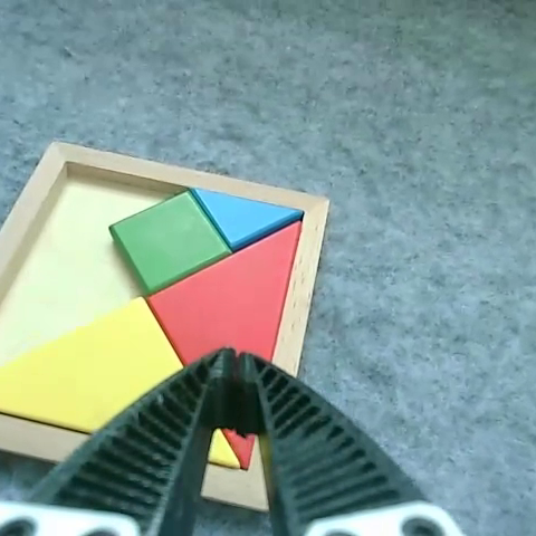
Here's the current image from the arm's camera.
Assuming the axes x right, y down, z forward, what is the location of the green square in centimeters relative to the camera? (-3.8, -1.1, 19.2)
